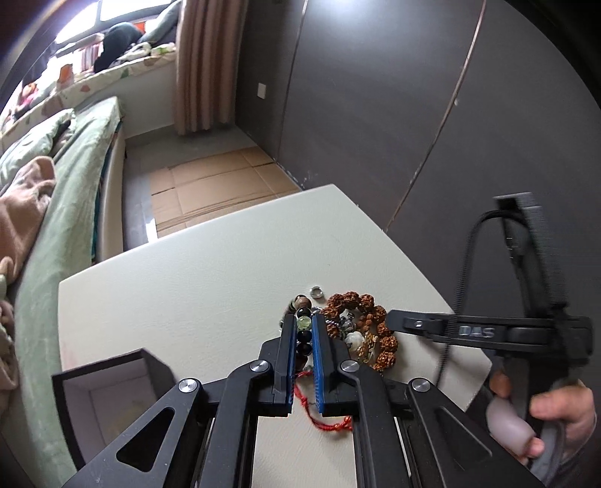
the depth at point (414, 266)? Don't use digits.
Twenty-eight centimetres.
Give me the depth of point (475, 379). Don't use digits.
Nineteen centimetres.
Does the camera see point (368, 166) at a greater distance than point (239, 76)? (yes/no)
No.
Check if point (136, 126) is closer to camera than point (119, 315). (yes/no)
No.
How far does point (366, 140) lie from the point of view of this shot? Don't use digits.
Sixty-six centimetres.
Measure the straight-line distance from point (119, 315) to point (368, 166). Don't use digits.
Seventy-six centimetres.
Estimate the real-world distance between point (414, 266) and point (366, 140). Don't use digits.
Fifty-six centimetres.
